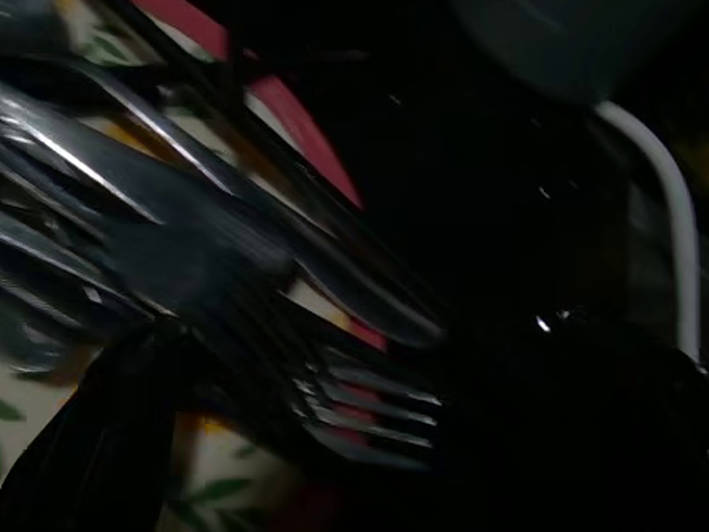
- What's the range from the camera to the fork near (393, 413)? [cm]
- 15 centimetres
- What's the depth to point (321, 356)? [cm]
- 14 centimetres
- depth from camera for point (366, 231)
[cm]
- 18 centimetres
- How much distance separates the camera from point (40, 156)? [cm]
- 13 centimetres
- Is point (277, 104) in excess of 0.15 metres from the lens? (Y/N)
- Y
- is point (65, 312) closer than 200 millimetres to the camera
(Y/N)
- Y
